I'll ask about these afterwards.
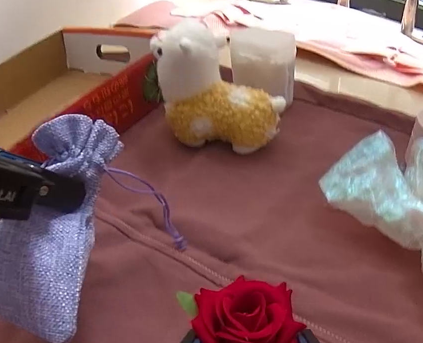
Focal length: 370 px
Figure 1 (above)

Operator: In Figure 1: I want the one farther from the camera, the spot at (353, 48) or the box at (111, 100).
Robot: The spot at (353, 48)
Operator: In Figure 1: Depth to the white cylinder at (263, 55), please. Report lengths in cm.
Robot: Roughly 35.6 centimeters
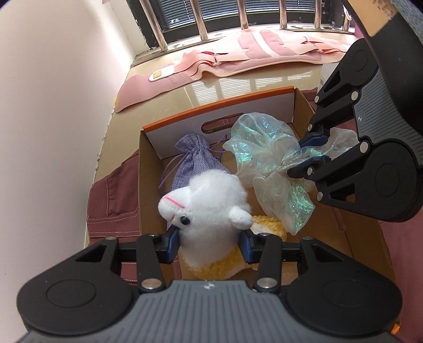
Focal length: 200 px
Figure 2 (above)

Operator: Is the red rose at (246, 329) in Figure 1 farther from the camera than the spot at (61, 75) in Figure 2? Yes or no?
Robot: No
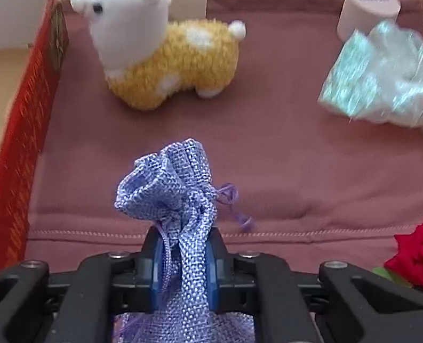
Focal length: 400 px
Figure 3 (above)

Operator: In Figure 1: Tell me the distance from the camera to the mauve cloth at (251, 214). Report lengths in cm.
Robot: Roughly 28.3 centimeters
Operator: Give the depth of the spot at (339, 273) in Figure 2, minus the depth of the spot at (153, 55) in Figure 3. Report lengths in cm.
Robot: -21.1 centimeters
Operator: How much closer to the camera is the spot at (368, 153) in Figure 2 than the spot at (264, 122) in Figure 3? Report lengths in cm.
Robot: 21.7 centimeters
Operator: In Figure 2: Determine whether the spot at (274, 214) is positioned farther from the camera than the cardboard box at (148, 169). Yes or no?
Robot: No
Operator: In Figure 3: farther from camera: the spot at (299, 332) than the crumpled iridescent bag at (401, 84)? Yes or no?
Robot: No
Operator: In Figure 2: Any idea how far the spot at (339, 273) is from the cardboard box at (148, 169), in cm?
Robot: Roughly 23.3 centimeters
